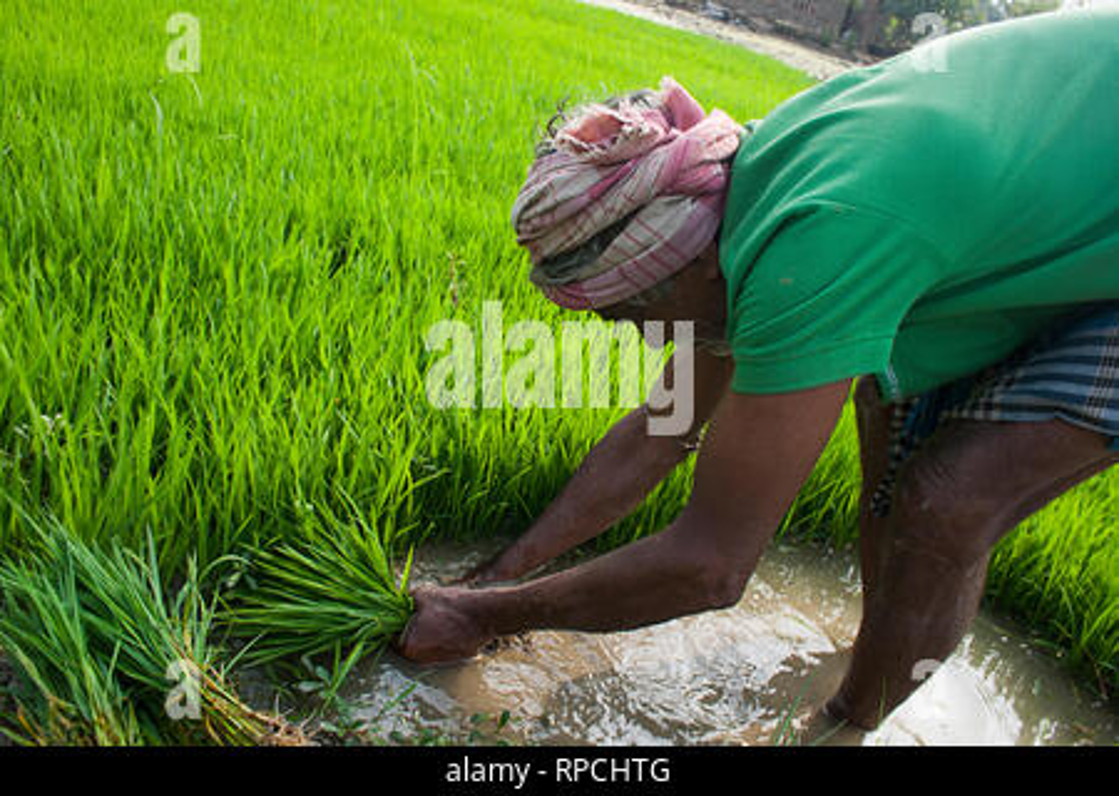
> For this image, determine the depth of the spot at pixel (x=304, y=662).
~1.403 m
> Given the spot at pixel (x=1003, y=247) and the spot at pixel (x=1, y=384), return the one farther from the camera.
the spot at pixel (x=1, y=384)
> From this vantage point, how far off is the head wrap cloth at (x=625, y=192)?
~1.157 m
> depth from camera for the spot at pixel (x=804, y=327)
~1.035 m
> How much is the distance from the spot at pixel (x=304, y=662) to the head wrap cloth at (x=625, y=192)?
~0.675 m
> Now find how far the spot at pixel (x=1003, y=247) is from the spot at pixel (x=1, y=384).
~1.162 m
